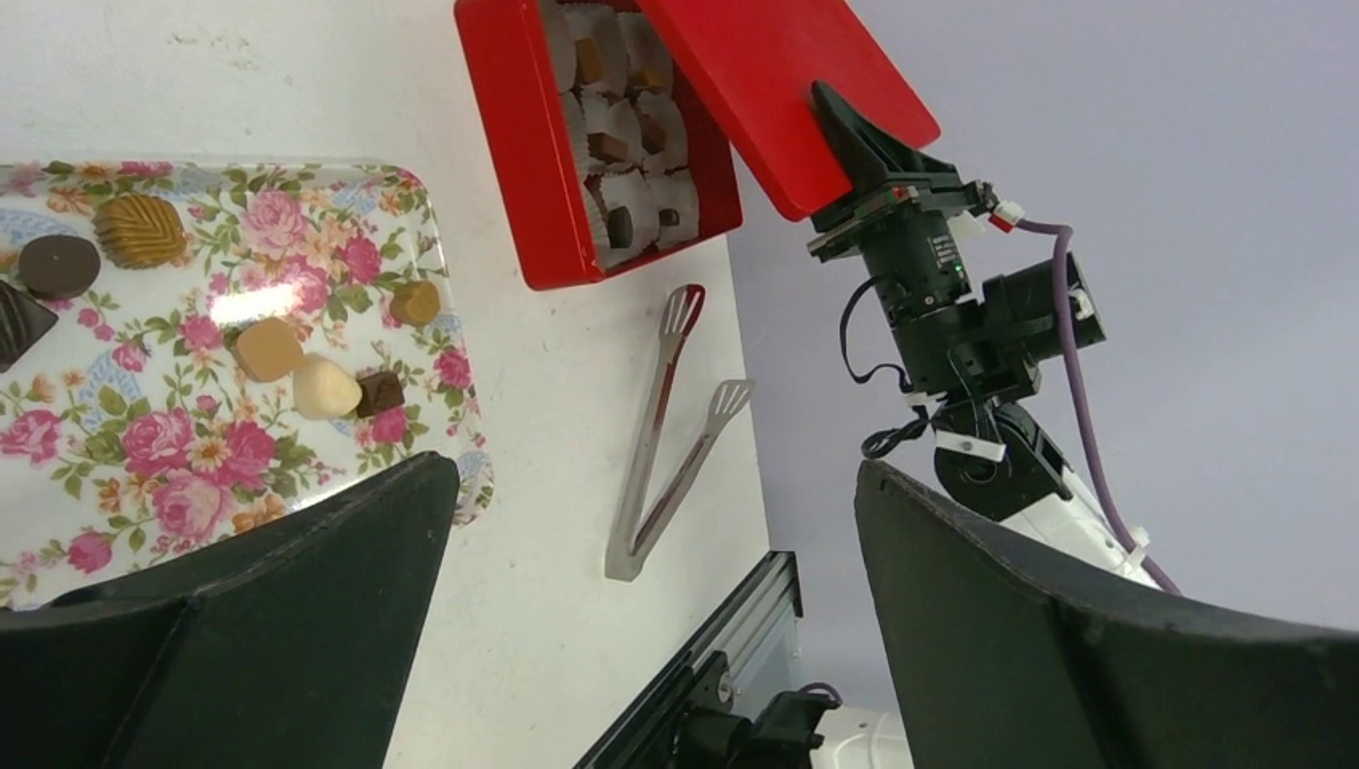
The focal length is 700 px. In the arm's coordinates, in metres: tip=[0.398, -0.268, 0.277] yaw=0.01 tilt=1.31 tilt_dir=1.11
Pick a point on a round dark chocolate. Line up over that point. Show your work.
Round dark chocolate: pixel (58, 257)
Spot straight below the gripper: (113, 477)
Gap right in the picture ≈ -0.032 m
Gap up in the picture ≈ 0.081 m
Picture right, in the arm's axes = (cos(yaw), sin(yaw)) = (cos(0.01), sin(0.01)) = (1.000, 0.010)
Picture up, in the arm's axes = (-sin(yaw), cos(yaw)) = (-0.010, 1.000)
Move = gap right * picture right + gap up * picture up = -0.032 * (1.000, 0.010) + 0.081 * (-0.010, 1.000) = (-0.033, 0.081) m
New position = tip + move = (0.398, -0.268) + (-0.033, 0.081) = (0.365, -0.187) m
Length of the move = sqrt((-0.033)^2 + 0.081^2) = 0.087 m
Lined up to begin with (within 0.02 m)? 0.087 >= 0.02, so no
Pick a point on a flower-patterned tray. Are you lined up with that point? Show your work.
Flower-patterned tray: pixel (162, 452)
Spot straight below the gripper: (113, 477)
Gap right in the picture ≈ 0.016 m
Gap up in the picture ≈ 0.011 m
Picture right, in the arm's axes = (cos(yaw), sin(yaw)) = (cos(0.01), sin(0.01)) = (1.000, 0.010)
Picture up, in the arm's axes = (-sin(yaw), cos(yaw)) = (-0.010, 1.000)
Move = gap right * picture right + gap up * picture up = 0.016 * (1.000, 0.010) + 0.011 * (-0.010, 1.000) = (0.016, 0.011) m
New position = tip + move = (0.398, -0.268) + (0.016, 0.011) = (0.414, -0.257) m
Length of the move = sqrt(0.016^2 + 0.011^2) = 0.019 m
Lined up (within 0.02 m)? 0.019 < 0.02, so yes
